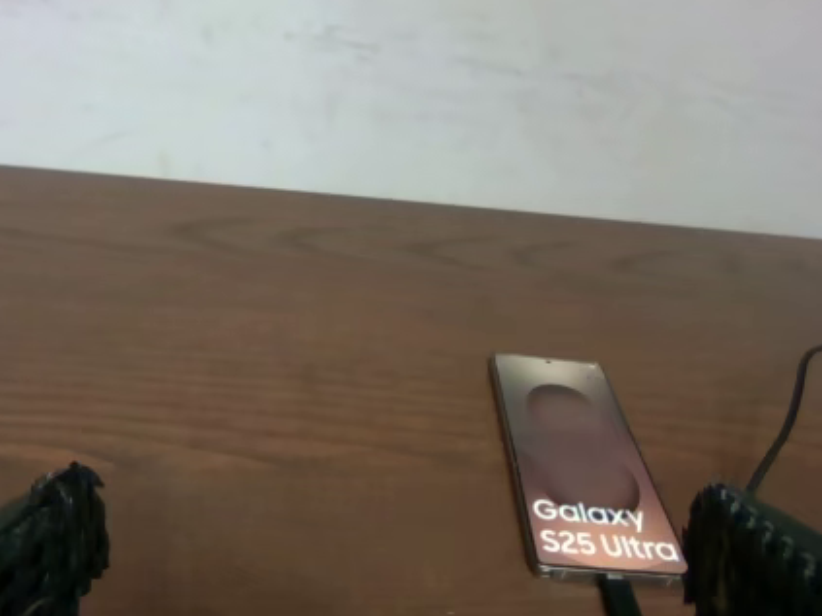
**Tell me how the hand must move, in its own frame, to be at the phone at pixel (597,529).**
9.7 cm to the right; 16.3 cm down; 15.2 cm forward.

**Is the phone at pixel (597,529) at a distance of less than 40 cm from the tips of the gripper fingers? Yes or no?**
Yes.

